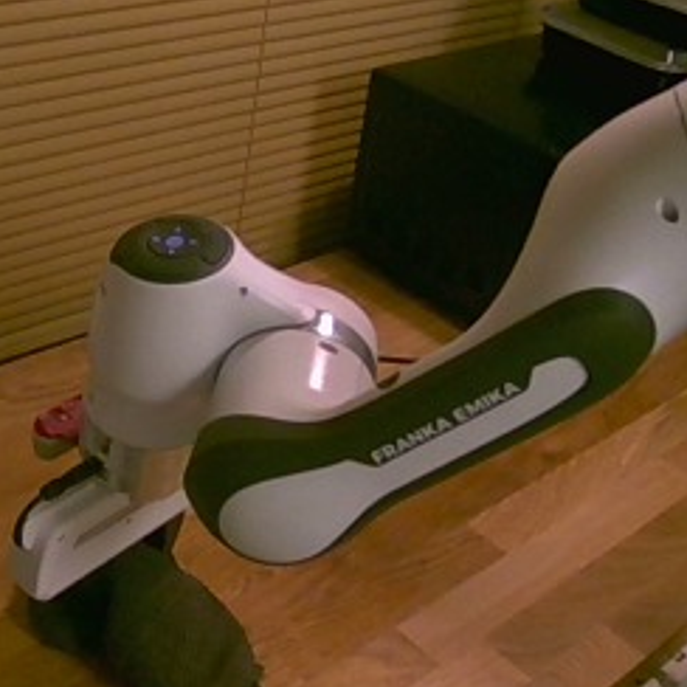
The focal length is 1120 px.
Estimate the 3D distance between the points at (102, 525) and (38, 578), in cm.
5.5
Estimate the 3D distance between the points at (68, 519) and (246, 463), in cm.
17.3
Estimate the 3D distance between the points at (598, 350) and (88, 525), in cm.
35.0
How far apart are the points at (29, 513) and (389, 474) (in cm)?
24.3
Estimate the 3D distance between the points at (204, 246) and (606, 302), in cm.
22.5
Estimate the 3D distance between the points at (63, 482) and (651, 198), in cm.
38.5
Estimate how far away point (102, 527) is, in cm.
75.5
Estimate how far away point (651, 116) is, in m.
0.538
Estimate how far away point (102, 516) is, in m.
0.741
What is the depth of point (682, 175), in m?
0.517
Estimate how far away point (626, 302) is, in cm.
52.5
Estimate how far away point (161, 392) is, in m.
0.666
